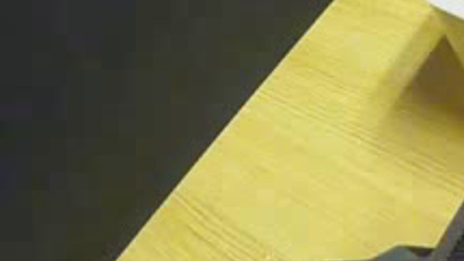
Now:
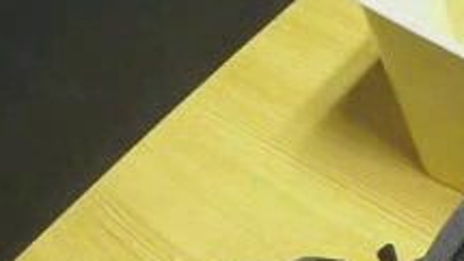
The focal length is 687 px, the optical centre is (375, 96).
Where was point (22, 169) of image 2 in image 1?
[105, 184]
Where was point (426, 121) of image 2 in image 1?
out of view
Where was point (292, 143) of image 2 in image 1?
[368, 128]
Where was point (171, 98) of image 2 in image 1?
[243, 94]
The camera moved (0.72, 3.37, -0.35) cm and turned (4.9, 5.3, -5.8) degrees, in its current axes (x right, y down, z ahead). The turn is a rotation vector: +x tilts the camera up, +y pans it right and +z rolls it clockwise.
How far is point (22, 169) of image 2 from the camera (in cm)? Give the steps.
Match in image 1: (105, 184)
Lens distortion: too large to triangulate
Depth by eye ≈ 49.2 cm
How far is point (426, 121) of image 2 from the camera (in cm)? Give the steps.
Match in image 1: out of view, so can't triangulate
Depth by eye ≈ 45.1 cm
